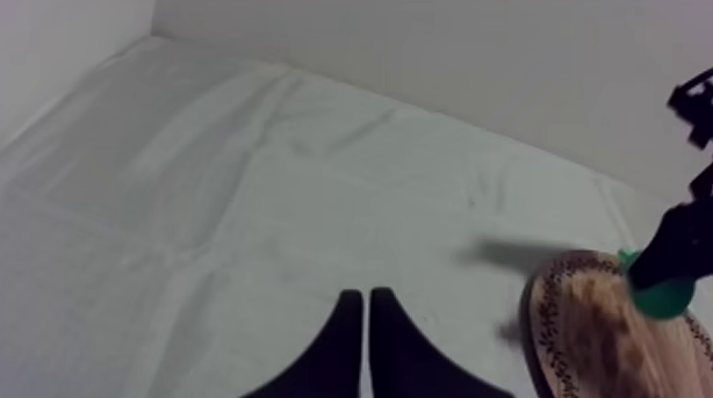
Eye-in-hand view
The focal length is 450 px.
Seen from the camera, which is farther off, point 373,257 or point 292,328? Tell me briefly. Farther: point 373,257
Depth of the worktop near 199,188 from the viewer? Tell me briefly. Its depth is about 40.9 centimeters.
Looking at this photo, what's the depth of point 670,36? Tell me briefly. About 53.6 centimeters.
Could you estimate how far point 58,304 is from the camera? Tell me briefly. Looks like 27.5 centimeters.
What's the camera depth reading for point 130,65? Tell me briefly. Somewhere near 55.7 centimeters.
